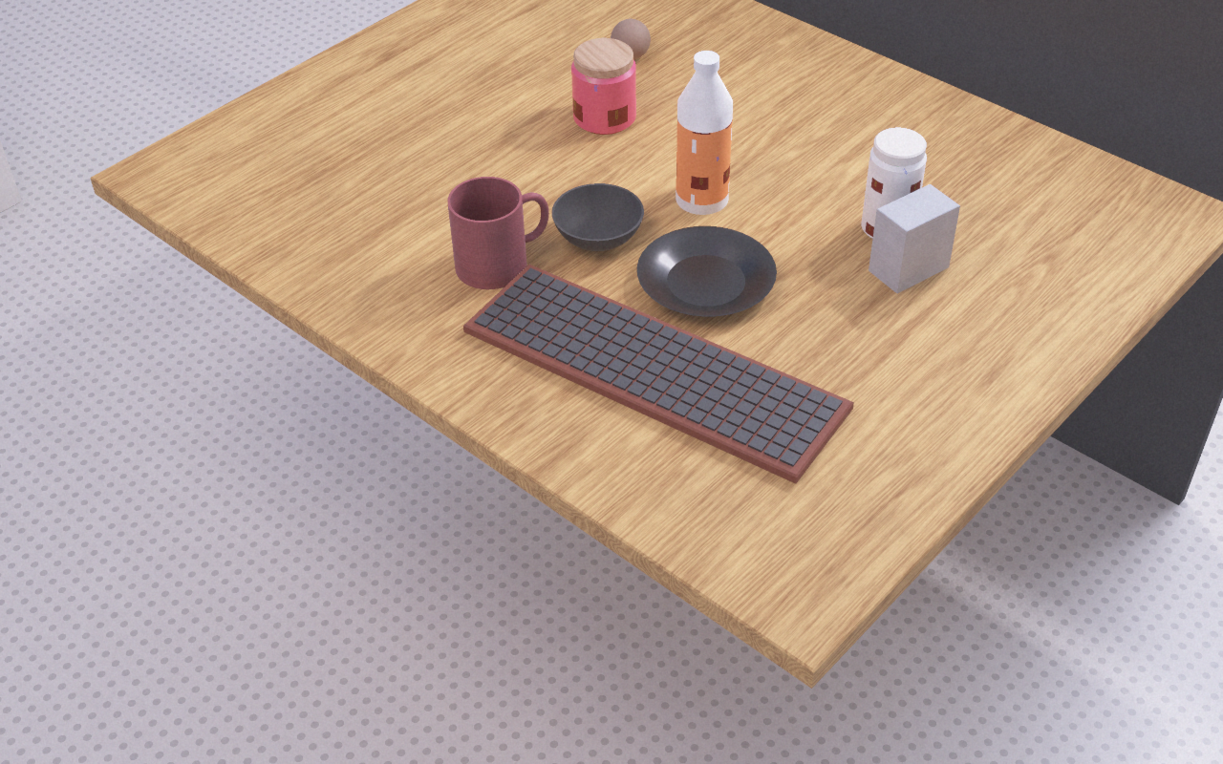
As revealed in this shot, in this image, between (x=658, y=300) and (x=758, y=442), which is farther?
(x=658, y=300)

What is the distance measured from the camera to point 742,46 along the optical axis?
7.163 feet

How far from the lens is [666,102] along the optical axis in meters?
2.086

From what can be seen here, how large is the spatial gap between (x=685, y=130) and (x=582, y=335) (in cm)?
29.7

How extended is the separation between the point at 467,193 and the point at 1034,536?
1124 millimetres

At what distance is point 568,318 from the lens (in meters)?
1.750

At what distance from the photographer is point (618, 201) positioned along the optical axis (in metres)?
1.893

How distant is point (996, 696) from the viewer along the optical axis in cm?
218.8

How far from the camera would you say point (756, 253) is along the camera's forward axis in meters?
1.830

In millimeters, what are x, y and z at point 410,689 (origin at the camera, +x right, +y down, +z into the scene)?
(-292, 446, 2213)

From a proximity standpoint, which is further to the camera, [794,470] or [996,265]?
[996,265]

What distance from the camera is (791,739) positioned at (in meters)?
2.143

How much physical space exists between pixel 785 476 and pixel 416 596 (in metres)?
0.917

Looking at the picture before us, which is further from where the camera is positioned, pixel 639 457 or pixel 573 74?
pixel 573 74

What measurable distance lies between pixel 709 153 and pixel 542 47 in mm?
457

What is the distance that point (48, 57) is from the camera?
3.426 meters

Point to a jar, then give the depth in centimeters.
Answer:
(604, 86), 197.4 centimeters

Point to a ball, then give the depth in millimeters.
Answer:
[632, 35], 2120 millimeters

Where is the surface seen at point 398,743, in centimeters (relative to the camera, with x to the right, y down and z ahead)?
(-30.0, 51.0, 214.8)
